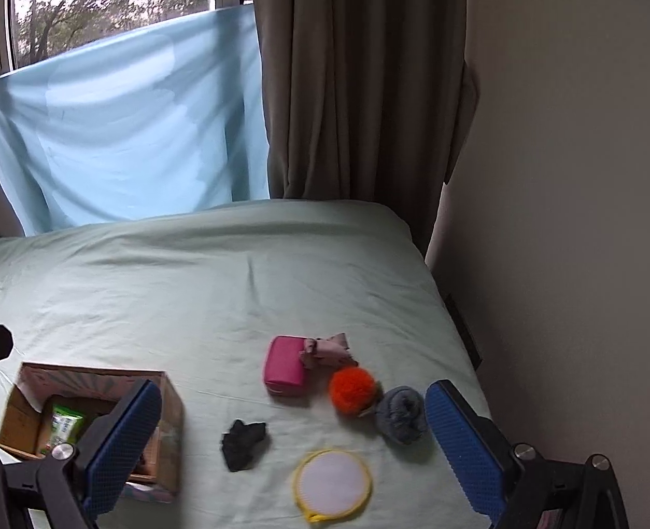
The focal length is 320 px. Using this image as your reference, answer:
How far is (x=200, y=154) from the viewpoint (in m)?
0.972

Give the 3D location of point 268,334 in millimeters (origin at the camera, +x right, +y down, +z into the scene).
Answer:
(-103, 127, 566)

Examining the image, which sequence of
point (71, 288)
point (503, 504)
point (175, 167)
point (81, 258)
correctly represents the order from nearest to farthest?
point (503, 504) → point (71, 288) → point (81, 258) → point (175, 167)

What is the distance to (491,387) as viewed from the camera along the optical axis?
2.325 feet

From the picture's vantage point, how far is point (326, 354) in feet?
1.556

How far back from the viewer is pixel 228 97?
2.866 ft

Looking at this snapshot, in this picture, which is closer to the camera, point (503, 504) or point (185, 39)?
point (503, 504)

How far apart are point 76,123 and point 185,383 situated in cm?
97.8

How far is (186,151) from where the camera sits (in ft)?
3.114

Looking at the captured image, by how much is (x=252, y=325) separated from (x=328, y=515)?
0.364 metres

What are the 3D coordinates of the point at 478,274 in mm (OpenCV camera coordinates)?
(424, 21, 806)

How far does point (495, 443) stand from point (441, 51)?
936 millimetres

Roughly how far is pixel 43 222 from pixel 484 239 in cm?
161.1

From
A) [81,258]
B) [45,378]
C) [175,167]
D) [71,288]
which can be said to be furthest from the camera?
[175,167]

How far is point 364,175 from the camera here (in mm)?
921

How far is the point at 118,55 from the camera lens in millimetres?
688

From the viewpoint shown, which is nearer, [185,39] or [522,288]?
[522,288]

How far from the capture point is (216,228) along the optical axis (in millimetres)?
768

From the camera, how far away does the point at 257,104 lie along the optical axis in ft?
2.967

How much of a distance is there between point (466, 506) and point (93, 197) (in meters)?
1.381

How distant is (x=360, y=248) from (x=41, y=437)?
2.616 feet

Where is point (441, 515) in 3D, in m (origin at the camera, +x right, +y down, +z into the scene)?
(0.179, 0.344, 0.324)

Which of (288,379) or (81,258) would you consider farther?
(81,258)
